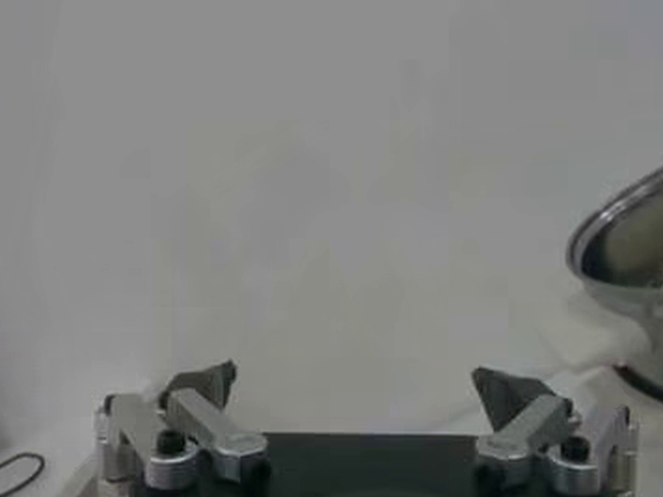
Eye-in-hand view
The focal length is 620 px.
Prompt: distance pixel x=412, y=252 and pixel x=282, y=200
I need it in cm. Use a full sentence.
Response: The vector from pixel x=412, y=252 to pixel x=282, y=200 has a length of 16.5 cm.

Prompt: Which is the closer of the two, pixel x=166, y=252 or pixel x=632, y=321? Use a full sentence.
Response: Measured from the camera, the closer of pixel x=166, y=252 and pixel x=632, y=321 is pixel x=632, y=321.

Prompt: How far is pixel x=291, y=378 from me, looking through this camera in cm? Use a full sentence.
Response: Relative to the camera, pixel x=291, y=378 sits at a depth of 76.4 cm.

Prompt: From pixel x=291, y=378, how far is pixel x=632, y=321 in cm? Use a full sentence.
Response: A straight line from pixel x=291, y=378 to pixel x=632, y=321 would be 48.6 cm long.

